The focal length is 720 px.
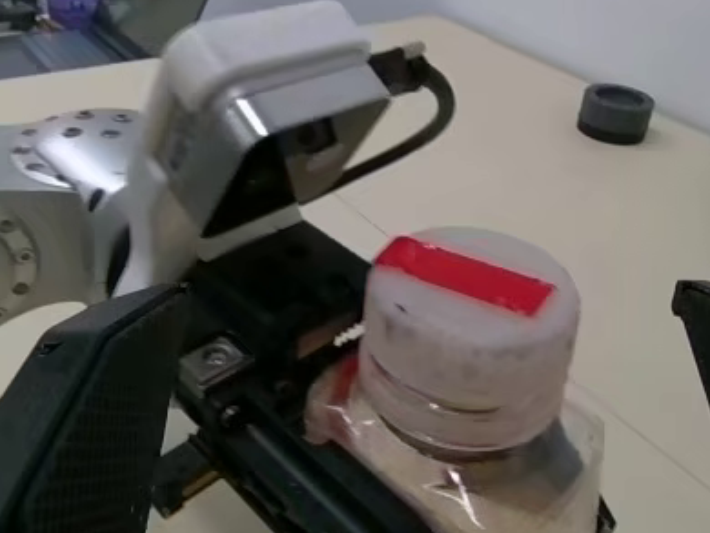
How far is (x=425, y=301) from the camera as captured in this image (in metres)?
0.129

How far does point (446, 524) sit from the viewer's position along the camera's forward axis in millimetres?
131

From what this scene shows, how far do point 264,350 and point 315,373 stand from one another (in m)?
0.015

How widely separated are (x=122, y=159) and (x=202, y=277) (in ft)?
0.190

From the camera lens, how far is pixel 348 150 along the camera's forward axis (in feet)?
0.550

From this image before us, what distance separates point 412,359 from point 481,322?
0.55 inches

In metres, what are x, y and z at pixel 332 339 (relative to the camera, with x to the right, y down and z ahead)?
(-0.005, 0.018, 0.178)

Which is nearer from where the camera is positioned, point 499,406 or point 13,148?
point 499,406

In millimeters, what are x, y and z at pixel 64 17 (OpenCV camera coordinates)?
(-417, -360, 1025)

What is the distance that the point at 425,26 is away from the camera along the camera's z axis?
0.851m

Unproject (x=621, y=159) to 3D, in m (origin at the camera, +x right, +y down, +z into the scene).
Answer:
(0.228, -0.091, 0.604)

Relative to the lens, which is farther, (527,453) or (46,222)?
(46,222)

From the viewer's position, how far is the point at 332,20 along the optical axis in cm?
15.0

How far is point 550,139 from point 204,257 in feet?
1.656

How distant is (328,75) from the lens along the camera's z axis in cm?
14.6

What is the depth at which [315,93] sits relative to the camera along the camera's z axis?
0.142 metres

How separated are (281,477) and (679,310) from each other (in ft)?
0.282

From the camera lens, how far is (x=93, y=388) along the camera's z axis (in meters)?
0.072

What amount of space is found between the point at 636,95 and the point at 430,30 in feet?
0.947

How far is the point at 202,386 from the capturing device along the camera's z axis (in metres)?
0.161
